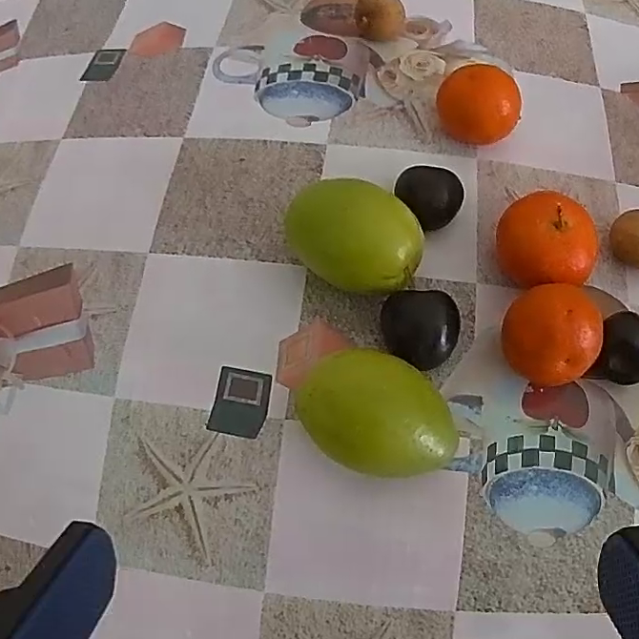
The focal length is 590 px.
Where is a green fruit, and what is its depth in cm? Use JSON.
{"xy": [376, 417], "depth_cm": 17.5}
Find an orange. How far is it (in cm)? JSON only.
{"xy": [476, 98], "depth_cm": 22.0}
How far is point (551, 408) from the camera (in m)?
0.21
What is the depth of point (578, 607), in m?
0.18
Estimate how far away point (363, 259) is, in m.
0.20
